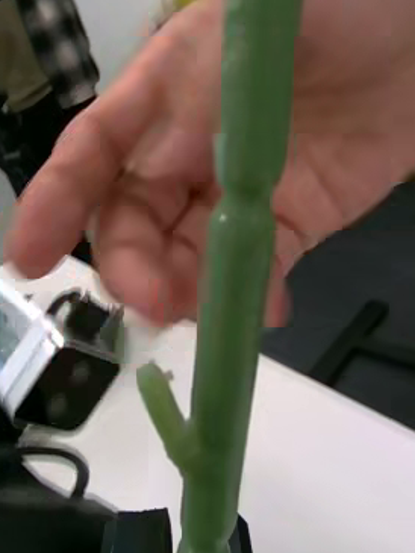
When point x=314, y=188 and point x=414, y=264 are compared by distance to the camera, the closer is point x=314, y=188.
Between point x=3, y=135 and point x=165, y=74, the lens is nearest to point x=165, y=74.
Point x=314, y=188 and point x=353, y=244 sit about 205 cm from each other.
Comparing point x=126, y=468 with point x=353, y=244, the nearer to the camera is point x=126, y=468.
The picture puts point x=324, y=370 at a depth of 166 cm.
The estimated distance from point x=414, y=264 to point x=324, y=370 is 56 cm.
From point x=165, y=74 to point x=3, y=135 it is 114 cm.
